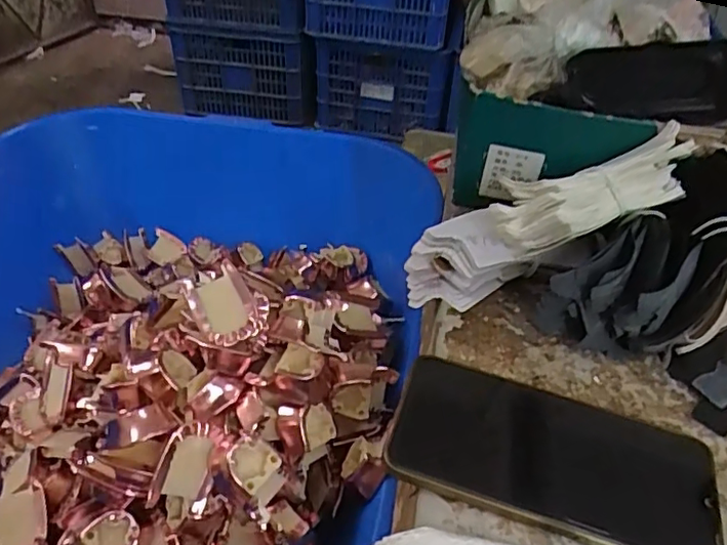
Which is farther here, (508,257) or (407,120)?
(407,120)

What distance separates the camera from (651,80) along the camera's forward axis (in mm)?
423

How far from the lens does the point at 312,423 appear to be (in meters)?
0.407

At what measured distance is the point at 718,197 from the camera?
0.376 meters

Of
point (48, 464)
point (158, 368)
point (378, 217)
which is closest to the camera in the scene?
point (158, 368)

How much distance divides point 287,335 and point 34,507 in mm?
224

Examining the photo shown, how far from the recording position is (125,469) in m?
0.372

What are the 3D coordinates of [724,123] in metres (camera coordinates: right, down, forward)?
(0.246, -0.102, 0.406)

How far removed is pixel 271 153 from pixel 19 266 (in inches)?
12.47

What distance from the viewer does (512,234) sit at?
1.255 ft

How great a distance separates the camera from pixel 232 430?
0.400m

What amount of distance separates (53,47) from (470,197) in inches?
87.60

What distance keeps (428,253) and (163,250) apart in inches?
18.24

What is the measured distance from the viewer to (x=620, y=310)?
13.67 inches

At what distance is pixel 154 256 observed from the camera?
0.755 meters

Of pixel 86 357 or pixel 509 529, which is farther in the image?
pixel 86 357

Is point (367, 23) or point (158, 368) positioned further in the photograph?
point (367, 23)

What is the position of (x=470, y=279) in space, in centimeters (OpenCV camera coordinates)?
(7.0, 0.4, 39.2)

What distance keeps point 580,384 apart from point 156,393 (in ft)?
0.912

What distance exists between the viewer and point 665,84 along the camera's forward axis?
41.9 centimetres

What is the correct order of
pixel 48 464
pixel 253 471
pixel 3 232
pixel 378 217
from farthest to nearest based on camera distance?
pixel 378 217, pixel 3 232, pixel 48 464, pixel 253 471

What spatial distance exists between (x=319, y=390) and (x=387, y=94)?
1.753m

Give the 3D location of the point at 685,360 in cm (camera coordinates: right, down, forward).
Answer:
(19.2, 5.2, 35.7)
